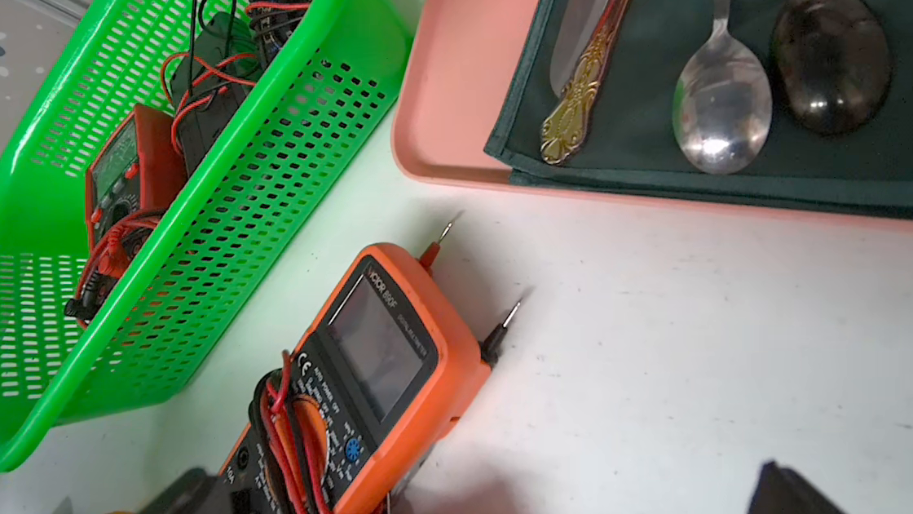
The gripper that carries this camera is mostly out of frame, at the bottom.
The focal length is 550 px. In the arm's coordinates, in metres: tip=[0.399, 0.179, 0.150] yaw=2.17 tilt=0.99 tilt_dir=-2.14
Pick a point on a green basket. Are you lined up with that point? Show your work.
Green basket: at (222, 242)
Spot straight below the gripper: (683, 468)
Gap right in the picture ≈ -0.230 m
Gap up in the picture ≈ 0.105 m
Picture right, in the arm's axes = (cos(yaw), sin(yaw)) = (cos(2.17), sin(2.17)) = (-0.564, 0.826)
Picture up, in the arm's axes = (-sin(yaw), cos(yaw)) = (-0.826, -0.564)
Move = gap right × picture right + gap up × picture up = -0.230 × (-0.564, 0.826) + 0.105 × (-0.826, -0.564) = (0.043, -0.249) m
Target = tip + move = (0.399, 0.179) + (0.043, -0.249) = (0.442, -0.070) m
Distance to move = √(0.043² + (-0.249)²) = 0.253 m
Lined up (within 0.02 m)? 0.253 ≥ 0.02, so no
